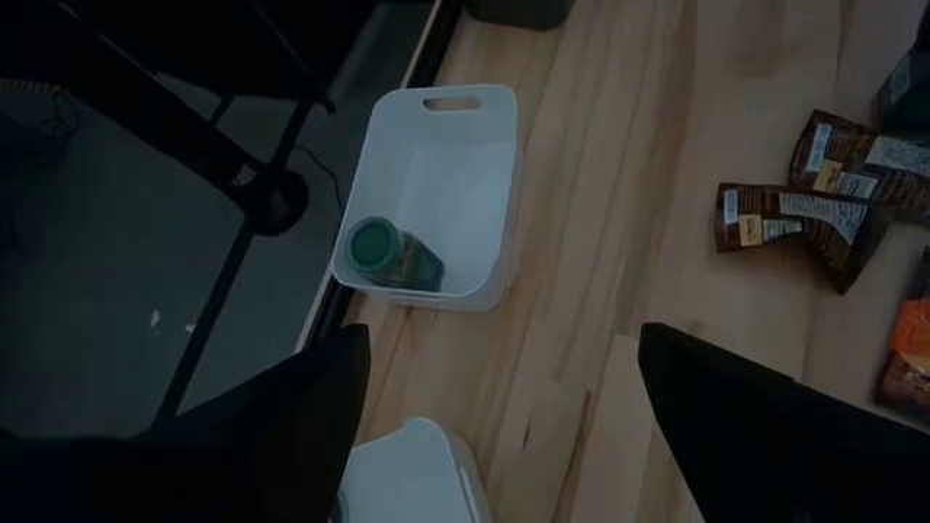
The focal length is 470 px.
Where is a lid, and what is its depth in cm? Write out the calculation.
Position in the image: (372, 247)
Edges: (346, 249), (399, 239)
Span in the image = sqrt((399 - 346)**2 + (249 - 239)**2) = 54 px
Real span ~ 4.1 cm
Distance = focal length * real span / span in the image = 470 * 4.1 / 54 = 35.7 cm
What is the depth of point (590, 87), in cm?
47.8
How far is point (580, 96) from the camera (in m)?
0.478
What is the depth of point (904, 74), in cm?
34.7
